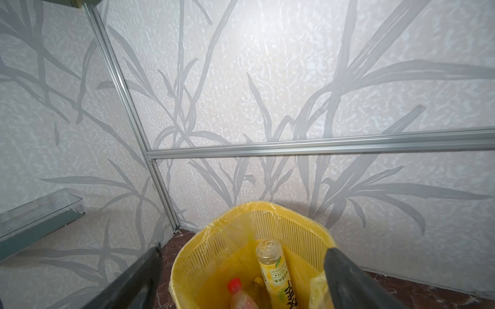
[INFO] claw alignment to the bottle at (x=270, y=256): Right 70mm, then down 278mm
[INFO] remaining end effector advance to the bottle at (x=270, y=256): 191mm
